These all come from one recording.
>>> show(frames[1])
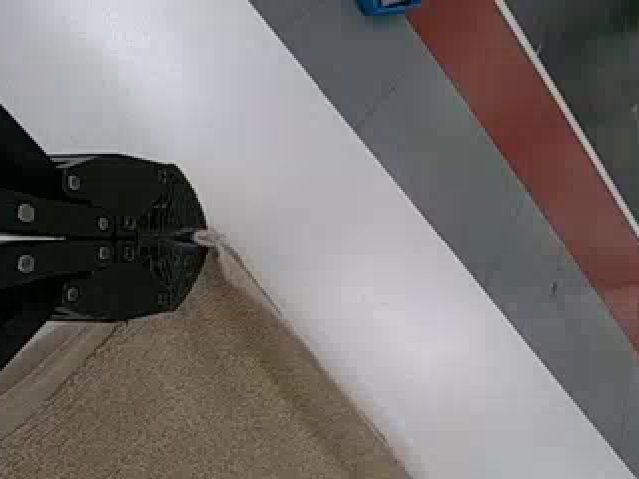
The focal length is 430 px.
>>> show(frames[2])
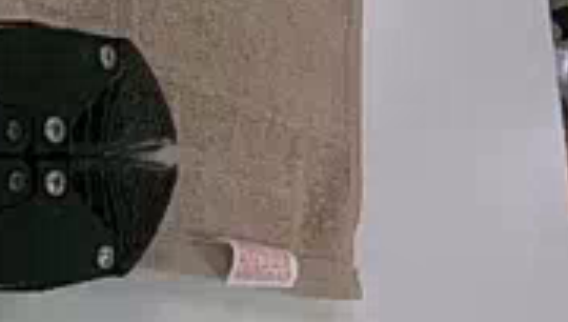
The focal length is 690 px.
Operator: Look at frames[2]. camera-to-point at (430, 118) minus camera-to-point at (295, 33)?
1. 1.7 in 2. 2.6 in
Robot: 2
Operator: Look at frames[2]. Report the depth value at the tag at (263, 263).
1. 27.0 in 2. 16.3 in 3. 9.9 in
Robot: 3
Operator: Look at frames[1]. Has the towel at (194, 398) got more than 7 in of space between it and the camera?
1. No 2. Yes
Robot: 2
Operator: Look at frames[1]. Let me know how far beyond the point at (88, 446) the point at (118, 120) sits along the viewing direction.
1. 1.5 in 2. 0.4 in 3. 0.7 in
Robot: 1
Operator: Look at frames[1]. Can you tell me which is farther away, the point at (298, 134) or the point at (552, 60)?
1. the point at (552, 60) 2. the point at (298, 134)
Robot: 1
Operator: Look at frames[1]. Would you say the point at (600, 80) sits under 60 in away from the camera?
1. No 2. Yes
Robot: 1
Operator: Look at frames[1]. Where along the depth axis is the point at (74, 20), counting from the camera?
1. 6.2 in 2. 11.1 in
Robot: 2
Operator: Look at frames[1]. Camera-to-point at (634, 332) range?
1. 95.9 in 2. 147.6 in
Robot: 1
